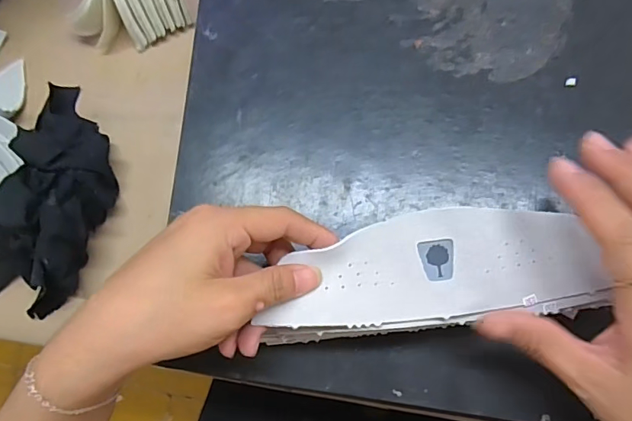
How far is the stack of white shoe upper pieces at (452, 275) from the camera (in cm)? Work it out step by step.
Edge pixels: (252, 321), (609, 281)
True size ≈ 19.4 cm
Size in pixels = √((609 − 252)² + (321 − 281)²) = 359 px
Focal length ≈ 460 px
Distance = focal length × true size ÷ size in pixels = 460 × 19.4 ÷ 359 = 24.9 cm
